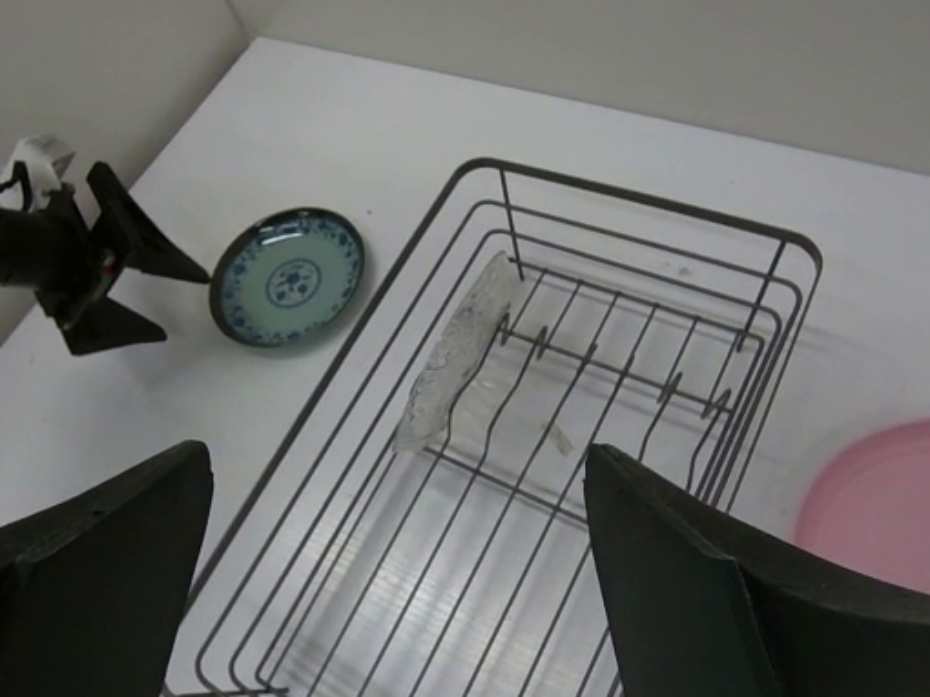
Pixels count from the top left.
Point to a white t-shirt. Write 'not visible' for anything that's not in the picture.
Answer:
not visible
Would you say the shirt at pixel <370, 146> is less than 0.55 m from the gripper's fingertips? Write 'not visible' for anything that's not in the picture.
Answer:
not visible
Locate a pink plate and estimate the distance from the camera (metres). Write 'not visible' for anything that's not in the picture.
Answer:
<909, 500>, 0.437 m
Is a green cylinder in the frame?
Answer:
No
